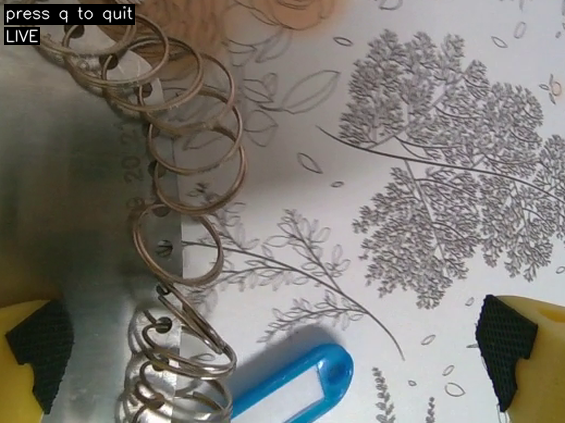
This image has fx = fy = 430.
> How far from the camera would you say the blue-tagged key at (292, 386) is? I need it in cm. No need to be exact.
Approximately 12 centimeters.
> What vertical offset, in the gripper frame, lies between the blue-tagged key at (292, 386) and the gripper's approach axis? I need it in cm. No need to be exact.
Shift 4 centimeters down to line up.
